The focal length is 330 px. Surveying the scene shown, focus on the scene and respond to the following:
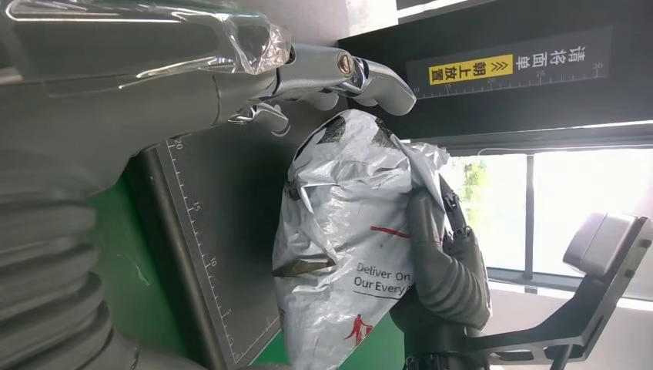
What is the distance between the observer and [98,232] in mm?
202

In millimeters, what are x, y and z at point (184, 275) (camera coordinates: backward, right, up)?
(-225, -97, -63)

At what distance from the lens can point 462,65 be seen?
1.257ft

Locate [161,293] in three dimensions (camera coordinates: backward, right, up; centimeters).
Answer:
(-23.5, -11.8, -7.9)

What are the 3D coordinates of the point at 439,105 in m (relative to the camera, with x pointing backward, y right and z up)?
(-0.405, 0.137, 0.094)

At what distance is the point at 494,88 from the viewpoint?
1.225ft

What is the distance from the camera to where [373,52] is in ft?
1.387

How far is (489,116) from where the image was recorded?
38.3cm

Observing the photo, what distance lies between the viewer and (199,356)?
24.3 cm

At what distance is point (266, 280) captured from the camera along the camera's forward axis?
0.287 metres

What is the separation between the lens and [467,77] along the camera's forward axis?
38.4 cm

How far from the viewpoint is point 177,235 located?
218mm
